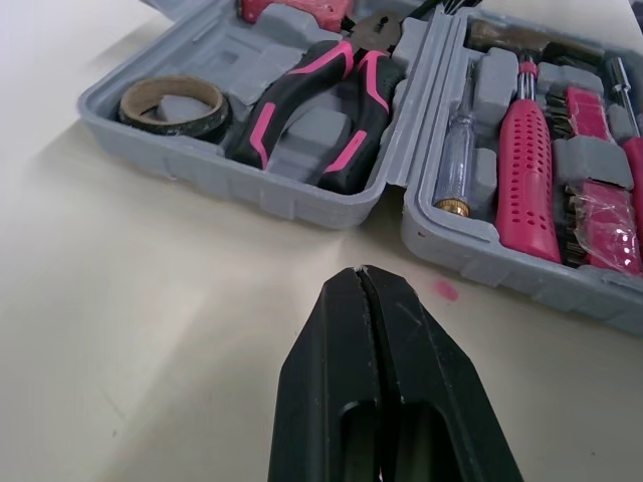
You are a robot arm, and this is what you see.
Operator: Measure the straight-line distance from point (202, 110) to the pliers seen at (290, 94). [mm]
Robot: roughly 37 mm
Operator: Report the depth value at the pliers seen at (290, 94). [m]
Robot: roughly 0.163 m
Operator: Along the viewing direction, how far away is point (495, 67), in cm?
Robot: roughly 20.5 cm
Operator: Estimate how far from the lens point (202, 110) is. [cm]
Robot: roughly 15.9 cm
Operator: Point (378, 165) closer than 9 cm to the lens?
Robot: no
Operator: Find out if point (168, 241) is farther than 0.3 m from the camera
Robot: no
